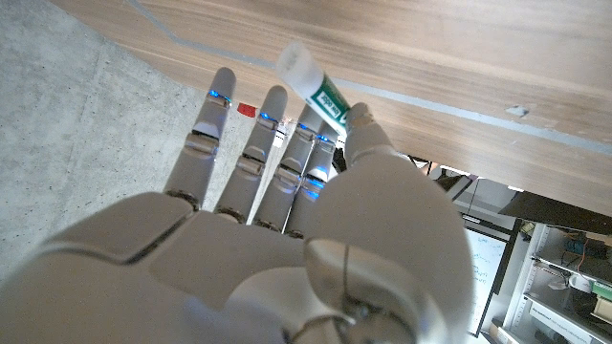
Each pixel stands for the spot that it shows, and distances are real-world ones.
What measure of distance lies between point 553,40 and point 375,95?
14.9 cm

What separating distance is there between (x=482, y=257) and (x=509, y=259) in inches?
7.05

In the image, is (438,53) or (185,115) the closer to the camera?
(438,53)

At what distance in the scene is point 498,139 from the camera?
25.9cm

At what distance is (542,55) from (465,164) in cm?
32.3

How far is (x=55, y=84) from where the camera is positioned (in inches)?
14.74

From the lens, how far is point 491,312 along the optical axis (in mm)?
1764

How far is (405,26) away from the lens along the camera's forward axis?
0.148 meters

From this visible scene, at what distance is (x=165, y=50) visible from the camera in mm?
365

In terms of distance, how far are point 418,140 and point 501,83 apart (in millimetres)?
201

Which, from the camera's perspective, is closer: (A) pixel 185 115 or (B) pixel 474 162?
(B) pixel 474 162

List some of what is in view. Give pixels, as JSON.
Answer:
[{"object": "marker", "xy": [311, 84]}]

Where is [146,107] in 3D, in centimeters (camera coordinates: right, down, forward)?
(-39.7, -16.5, 54.2)

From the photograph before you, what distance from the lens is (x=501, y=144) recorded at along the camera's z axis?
271 mm

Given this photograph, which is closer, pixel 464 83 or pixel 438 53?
pixel 438 53

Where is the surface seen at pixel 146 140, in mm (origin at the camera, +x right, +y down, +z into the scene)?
(-416, -90, 568)

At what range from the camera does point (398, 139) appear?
40.2 centimetres

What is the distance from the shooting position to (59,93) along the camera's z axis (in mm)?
382
